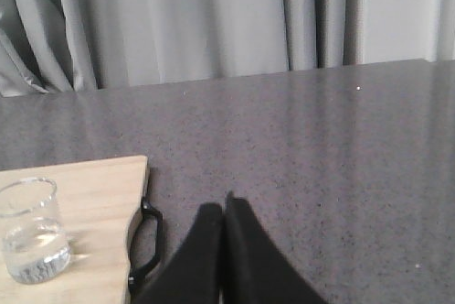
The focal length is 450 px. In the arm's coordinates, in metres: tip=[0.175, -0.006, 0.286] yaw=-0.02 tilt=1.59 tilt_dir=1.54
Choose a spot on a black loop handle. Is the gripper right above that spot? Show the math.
Black loop handle: pixel (136, 278)
Where the gripper would land: below the image
Error right in the image ≈ -0.083 m
Error up in the image ≈ 0.170 m
Image right, in the arm's axes = (cos(yaw), sin(yaw)) = (cos(-0.02), sin(-0.02)) = (1.000, -0.020)
Image up, in the arm's axes = (-sin(yaw), cos(yaw)) = (0.020, 1.000)
Move = error right * image right + error up * image up = -0.083 * (1.000, -0.020) + 0.170 * (0.020, 1.000) = (-0.080, 0.172) m
Target = tip + move = (0.175, -0.006) + (-0.080, 0.172) = (0.095, 0.166) m
Distance to move = sqrt((-0.080)^2 + 0.172^2) = 0.190 m
Lined up (within 0.02 m)? 0.190 >= 0.02, so no
